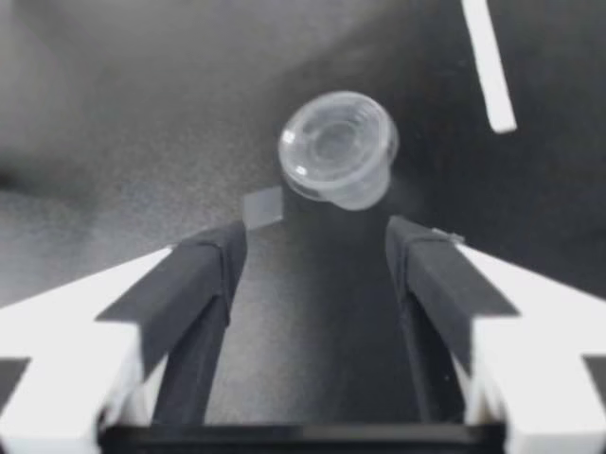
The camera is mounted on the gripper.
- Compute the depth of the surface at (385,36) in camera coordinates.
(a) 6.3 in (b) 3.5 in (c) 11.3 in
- (c) 11.3 in
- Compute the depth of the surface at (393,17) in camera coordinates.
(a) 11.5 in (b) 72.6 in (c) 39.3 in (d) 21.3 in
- (a) 11.5 in
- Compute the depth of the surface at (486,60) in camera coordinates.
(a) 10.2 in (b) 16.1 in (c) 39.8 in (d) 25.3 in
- (a) 10.2 in
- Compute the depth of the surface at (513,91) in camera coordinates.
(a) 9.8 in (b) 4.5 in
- (a) 9.8 in
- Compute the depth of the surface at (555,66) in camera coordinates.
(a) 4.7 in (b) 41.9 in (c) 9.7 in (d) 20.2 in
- (c) 9.7 in
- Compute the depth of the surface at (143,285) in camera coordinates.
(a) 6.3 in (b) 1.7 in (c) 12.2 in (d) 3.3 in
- (d) 3.3 in
